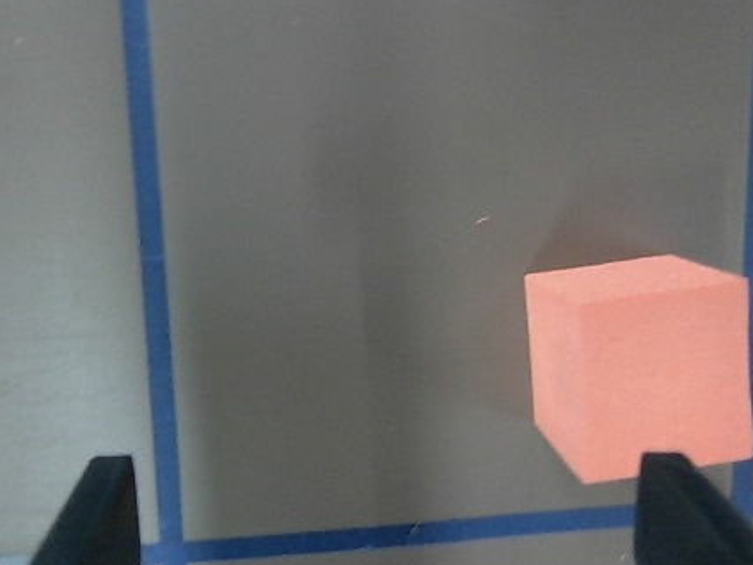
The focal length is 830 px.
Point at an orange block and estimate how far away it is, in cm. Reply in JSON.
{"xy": [636, 340], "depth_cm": 27.7}
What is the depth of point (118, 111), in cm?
31.4
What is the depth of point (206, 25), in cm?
31.0
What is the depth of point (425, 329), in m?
0.334
